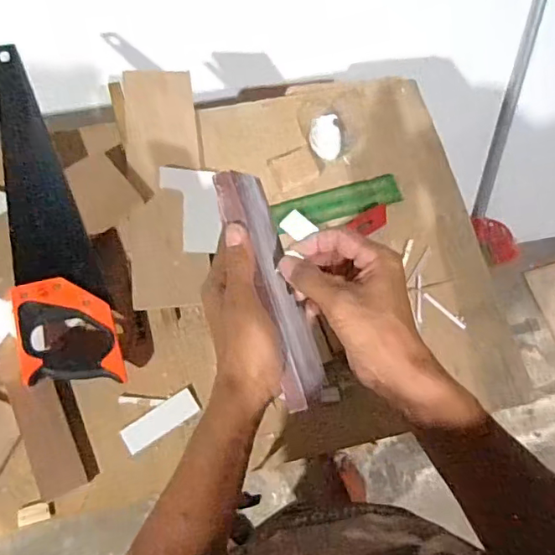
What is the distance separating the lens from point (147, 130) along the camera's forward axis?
0.768 metres

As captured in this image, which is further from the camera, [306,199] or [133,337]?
[306,199]

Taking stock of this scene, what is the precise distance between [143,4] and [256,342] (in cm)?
90.7

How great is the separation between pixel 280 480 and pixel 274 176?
858 millimetres

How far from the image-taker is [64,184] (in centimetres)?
70.5

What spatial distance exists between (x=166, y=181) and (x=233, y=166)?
0.329ft

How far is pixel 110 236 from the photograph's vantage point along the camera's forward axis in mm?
699

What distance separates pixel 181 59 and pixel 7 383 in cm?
73.3

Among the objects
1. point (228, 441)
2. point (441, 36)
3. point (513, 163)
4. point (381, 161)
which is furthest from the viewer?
point (513, 163)

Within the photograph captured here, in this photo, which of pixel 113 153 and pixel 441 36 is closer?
pixel 113 153

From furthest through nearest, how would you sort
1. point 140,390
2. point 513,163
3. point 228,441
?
1. point 513,163
2. point 140,390
3. point 228,441

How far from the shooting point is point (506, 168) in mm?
1708

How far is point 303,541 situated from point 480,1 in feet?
3.924

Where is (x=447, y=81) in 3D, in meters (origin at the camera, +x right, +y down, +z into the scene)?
(0.410, -0.473, 1.286)

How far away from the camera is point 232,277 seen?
381 millimetres

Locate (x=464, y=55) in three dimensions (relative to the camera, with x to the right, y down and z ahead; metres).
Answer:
(0.438, -0.518, 1.245)

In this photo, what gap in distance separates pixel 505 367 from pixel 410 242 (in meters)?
0.209

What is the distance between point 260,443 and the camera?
2.058ft

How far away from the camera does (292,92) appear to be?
83.5 centimetres

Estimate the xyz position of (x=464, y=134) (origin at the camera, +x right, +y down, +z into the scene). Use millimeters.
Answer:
(470, -359, 1336)

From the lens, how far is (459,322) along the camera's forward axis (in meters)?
0.718

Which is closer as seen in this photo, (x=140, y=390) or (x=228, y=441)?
(x=228, y=441)

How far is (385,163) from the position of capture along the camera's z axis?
80.1 cm
